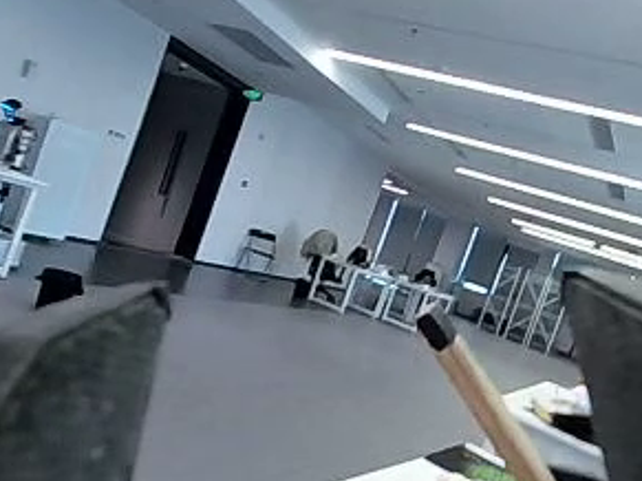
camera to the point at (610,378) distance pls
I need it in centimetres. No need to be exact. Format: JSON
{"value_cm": 8}
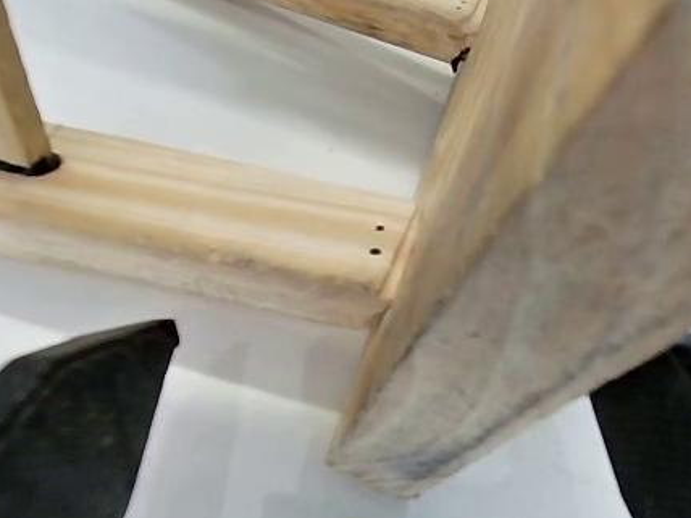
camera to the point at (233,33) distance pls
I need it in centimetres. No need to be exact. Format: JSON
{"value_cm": 24}
